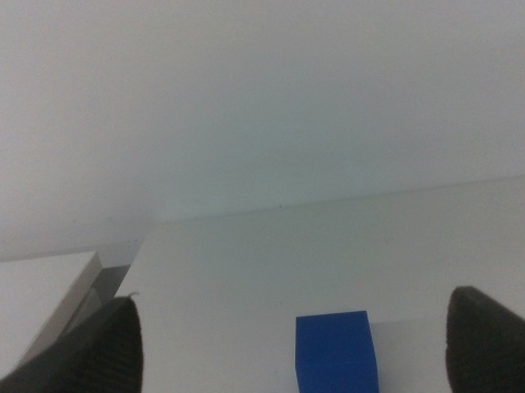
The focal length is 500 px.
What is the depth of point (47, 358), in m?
0.09
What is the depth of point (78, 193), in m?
0.65
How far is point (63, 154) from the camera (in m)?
0.62
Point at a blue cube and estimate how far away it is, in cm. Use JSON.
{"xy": [335, 355], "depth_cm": 31.6}
